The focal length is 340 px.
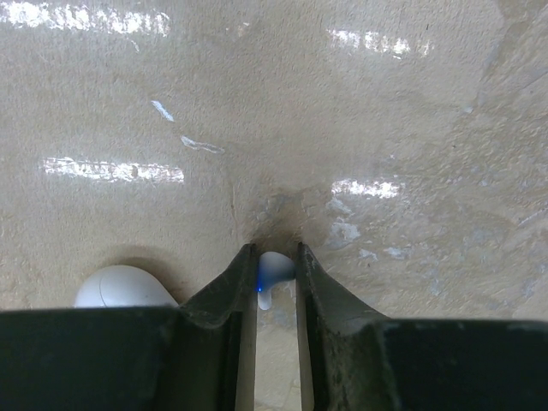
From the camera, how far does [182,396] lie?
4.1cm

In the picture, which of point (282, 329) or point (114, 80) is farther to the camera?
point (282, 329)

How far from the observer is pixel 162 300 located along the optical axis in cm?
14.2

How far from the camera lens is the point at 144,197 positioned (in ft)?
0.463

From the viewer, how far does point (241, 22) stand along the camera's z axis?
114mm

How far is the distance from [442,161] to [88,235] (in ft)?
0.505

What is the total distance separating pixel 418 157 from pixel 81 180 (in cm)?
13.7

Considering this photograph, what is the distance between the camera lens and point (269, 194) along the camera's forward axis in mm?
140

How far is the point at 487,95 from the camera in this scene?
0.123m

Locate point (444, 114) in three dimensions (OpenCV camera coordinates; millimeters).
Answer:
(62, -36, 126)

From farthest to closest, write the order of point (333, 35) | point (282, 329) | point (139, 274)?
point (282, 329), point (139, 274), point (333, 35)

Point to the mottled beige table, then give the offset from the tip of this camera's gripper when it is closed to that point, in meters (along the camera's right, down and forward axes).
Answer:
(342, 128), offset (0.025, -0.049, -0.021)

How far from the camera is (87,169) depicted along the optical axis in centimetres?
13.6

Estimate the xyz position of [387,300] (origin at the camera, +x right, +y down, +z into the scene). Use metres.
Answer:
(0.052, 0.043, 0.162)

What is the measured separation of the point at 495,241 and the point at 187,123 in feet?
0.462

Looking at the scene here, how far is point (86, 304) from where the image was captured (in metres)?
0.137

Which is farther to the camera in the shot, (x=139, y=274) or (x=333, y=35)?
(x=139, y=274)

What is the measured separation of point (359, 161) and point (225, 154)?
5.3cm
